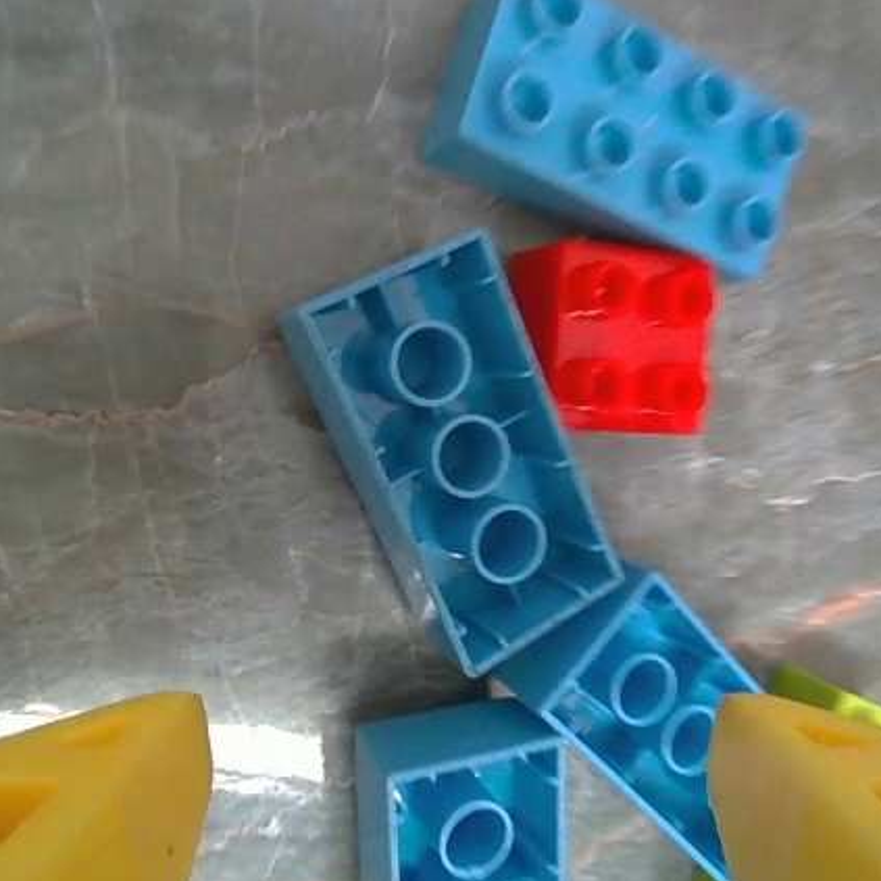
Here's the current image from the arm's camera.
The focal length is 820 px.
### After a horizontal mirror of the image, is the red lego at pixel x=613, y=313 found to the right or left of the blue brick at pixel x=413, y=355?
Left

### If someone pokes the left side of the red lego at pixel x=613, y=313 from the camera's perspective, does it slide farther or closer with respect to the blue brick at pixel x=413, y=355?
Farther

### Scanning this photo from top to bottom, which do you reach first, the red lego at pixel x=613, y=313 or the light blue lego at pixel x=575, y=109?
The light blue lego

